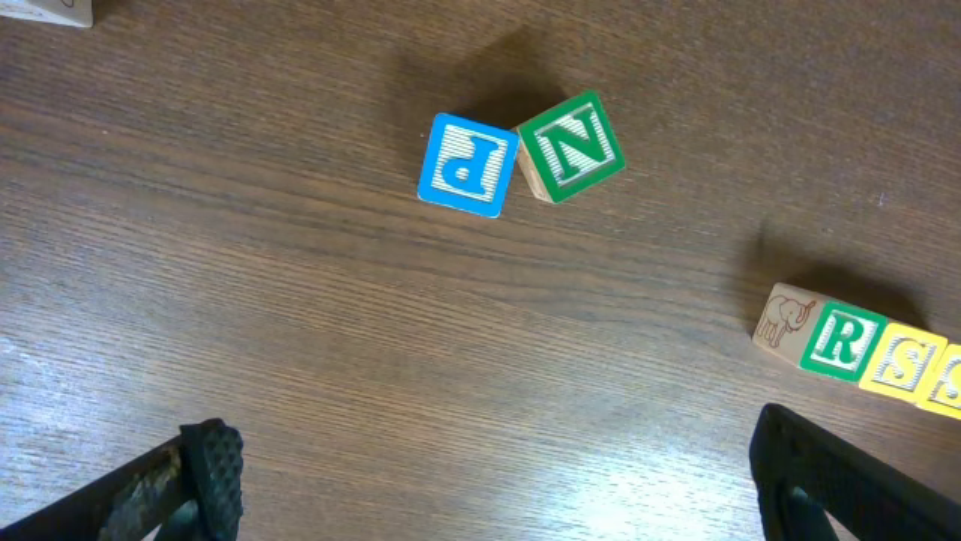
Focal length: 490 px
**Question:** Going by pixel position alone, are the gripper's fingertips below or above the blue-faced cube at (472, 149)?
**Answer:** below

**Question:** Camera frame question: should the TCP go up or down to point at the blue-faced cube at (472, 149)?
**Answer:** up

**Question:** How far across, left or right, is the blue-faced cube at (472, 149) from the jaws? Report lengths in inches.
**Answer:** left 0.1

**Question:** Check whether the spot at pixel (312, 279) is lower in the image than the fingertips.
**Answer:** no

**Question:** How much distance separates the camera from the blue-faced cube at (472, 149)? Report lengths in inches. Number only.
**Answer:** 6.6

